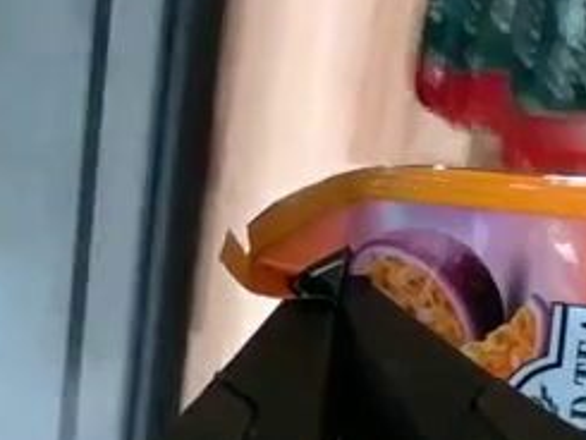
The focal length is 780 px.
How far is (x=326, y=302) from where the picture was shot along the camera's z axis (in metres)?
0.098

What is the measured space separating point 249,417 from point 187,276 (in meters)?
0.261

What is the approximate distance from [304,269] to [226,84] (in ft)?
0.709

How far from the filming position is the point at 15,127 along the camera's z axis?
1.991m

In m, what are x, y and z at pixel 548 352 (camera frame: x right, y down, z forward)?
(0.033, 0.017, 0.102)

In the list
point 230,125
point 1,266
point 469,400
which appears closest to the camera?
point 469,400

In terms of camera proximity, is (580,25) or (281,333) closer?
(281,333)

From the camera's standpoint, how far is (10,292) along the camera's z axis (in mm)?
2063

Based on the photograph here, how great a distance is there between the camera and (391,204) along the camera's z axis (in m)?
0.104

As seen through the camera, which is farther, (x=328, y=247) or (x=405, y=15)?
(x=405, y=15)

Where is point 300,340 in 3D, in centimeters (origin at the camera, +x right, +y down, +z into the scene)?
(0.1, 1.3, 8.5)

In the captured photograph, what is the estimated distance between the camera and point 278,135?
0.963ft

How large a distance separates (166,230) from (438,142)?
0.409 ft

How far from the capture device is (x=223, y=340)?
32.0 centimetres

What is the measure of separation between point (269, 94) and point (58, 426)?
183.5 cm

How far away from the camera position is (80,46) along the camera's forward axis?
1.765 meters

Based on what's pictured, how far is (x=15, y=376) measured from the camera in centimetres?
207.6

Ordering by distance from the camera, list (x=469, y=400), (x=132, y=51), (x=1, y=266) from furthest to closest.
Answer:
(x=1, y=266)
(x=132, y=51)
(x=469, y=400)

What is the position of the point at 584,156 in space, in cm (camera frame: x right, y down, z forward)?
(5.7, -1.3, 15.4)

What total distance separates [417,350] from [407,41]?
7.31 inches

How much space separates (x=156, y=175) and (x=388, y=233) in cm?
22.7

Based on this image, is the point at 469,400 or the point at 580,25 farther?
the point at 580,25

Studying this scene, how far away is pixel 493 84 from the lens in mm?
160
